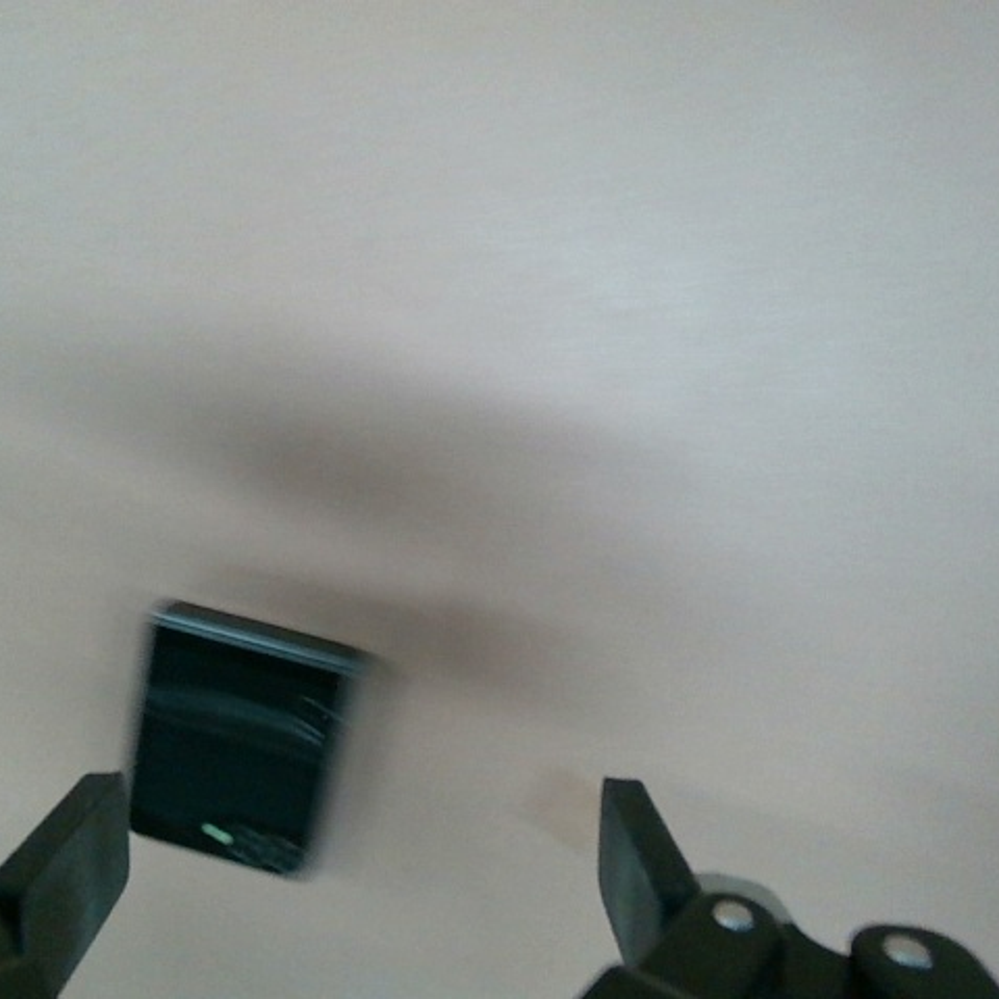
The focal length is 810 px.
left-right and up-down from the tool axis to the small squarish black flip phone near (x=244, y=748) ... left: 1.9 inches; down: 1.4 inches
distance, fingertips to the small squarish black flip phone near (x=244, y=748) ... 4.7 inches
